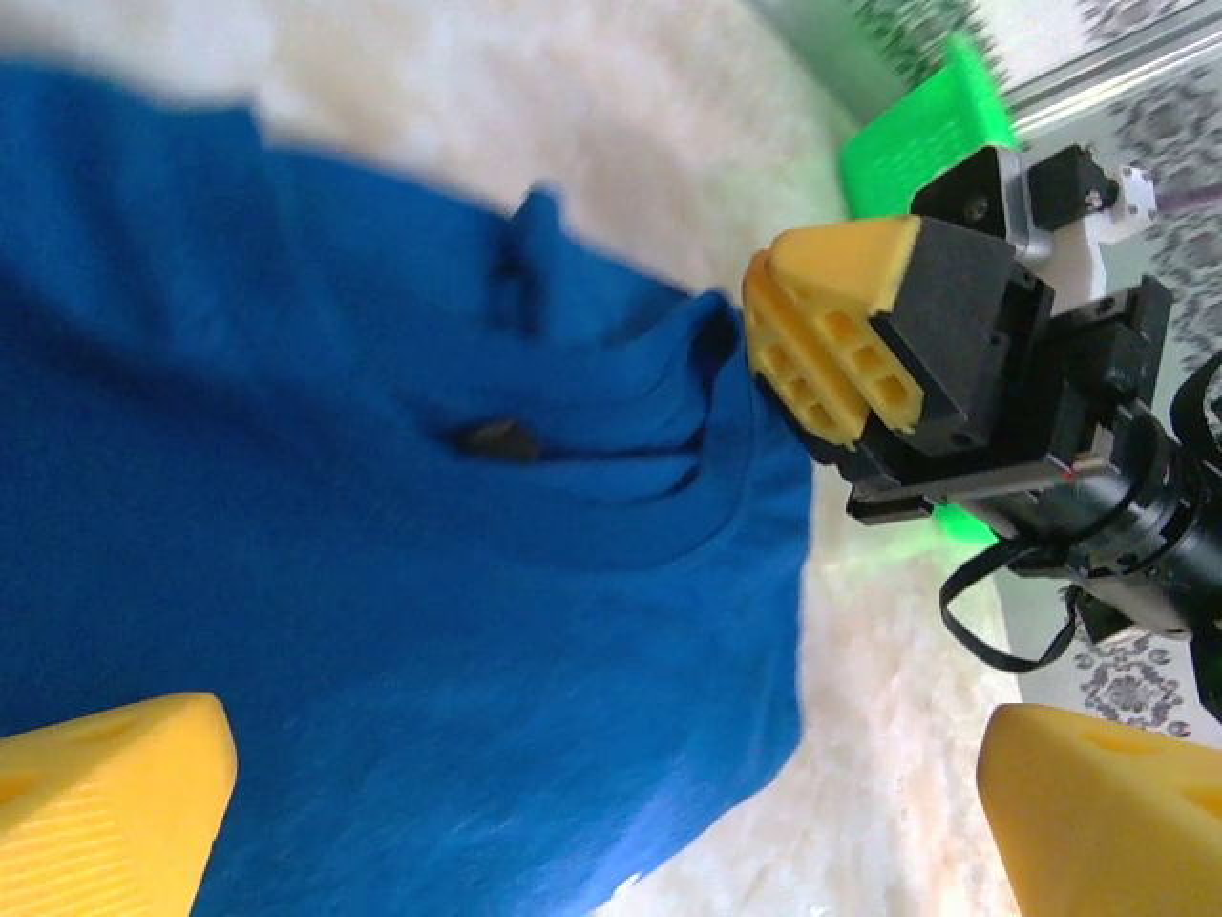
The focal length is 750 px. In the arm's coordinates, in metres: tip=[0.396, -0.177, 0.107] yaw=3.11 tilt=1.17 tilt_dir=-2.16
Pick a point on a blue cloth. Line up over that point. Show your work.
Blue cloth: pixel (201, 543)
Where the gripper would land: (357, 754)
Gap right in the picture ~ -0.031 m
Gap up in the picture ~ 0.030 m
Picture right, in the arm's axes = (cos(yaw), sin(yaw)) = (cos(3.11), sin(3.11)) = (-1.000, 0.032)
Picture up, in the arm's axes = (-sin(yaw), cos(yaw)) = (-0.032, -1.000)
Move = gap right * picture right + gap up * picture up = -0.031 * (-1.000, 0.032) + 0.030 * (-0.032, -1.000) = (0.030, -0.031) m
Target = tip + move = (0.396, -0.177) + (0.030, -0.031) = (0.426, -0.208) m
Distance to move = sqrt(0.030**2 + (-0.031)**2) = 0.043 m
Lined up to begin with (within 0.02 m)? 0.043 >= 0.02, so no
